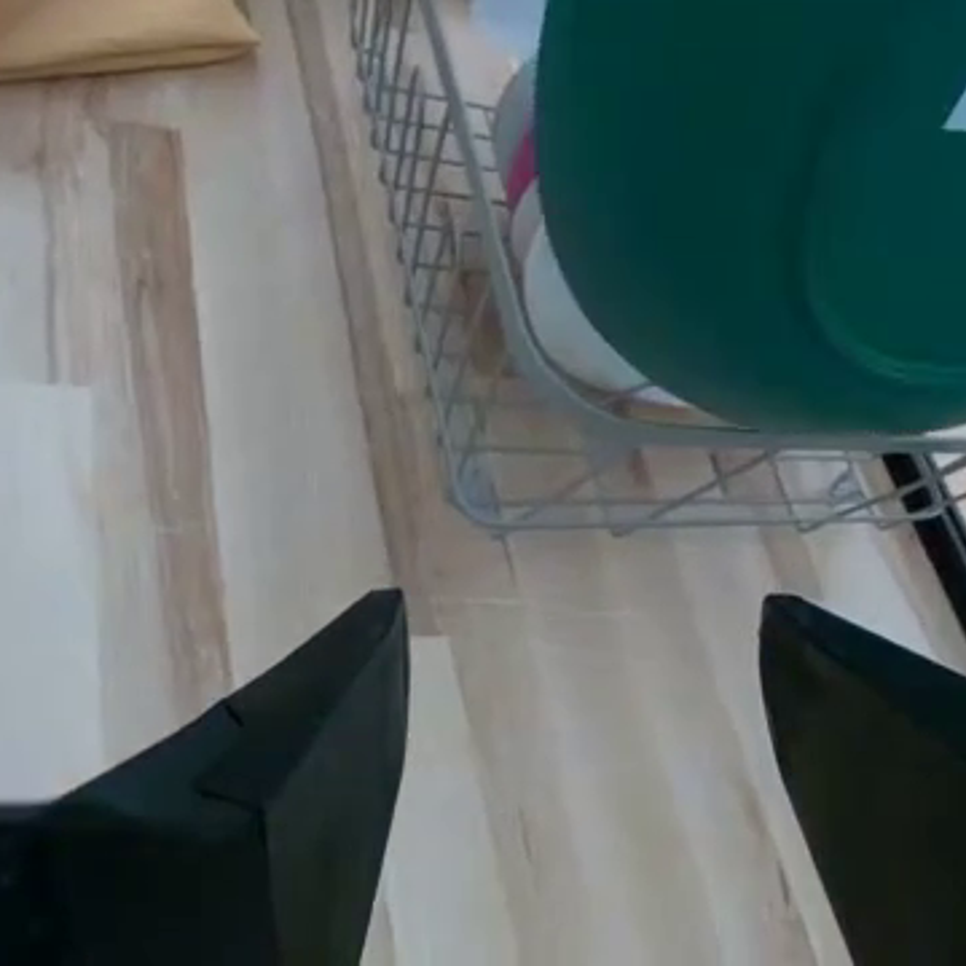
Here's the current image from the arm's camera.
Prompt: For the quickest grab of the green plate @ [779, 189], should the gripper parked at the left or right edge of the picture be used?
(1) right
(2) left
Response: 1

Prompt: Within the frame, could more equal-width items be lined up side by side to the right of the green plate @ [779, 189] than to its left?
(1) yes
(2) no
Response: 2

